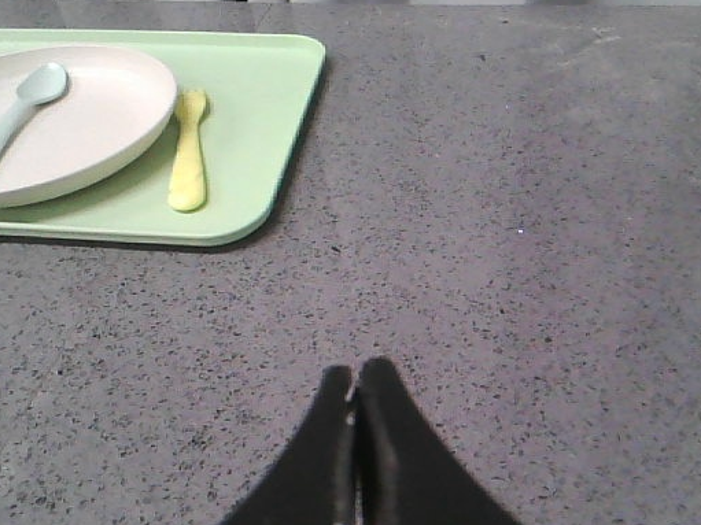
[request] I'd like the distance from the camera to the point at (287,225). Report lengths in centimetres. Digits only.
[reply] 39.9
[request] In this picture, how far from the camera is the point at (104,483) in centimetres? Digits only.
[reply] 28.3
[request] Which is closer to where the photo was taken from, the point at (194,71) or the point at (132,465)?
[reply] point at (132,465)
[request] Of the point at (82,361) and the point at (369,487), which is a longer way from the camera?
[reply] point at (82,361)
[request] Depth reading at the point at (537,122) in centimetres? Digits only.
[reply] 47.2
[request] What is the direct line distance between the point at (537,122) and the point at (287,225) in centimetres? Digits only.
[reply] 19.9
